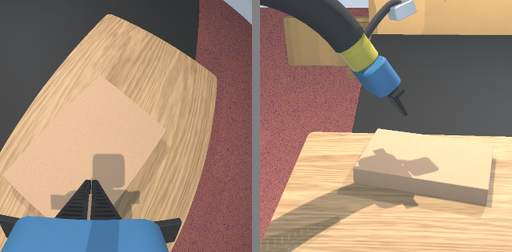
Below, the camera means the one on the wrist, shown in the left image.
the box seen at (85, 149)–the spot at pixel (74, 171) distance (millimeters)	41
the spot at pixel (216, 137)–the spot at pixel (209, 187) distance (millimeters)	427
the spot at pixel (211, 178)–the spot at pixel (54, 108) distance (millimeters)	1304
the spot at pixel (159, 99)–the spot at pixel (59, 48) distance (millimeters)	260
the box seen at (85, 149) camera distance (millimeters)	268
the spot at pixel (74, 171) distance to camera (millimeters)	252
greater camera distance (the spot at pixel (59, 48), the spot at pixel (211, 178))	spot at pixel (211, 178)
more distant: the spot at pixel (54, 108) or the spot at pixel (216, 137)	spot at pixel (216, 137)
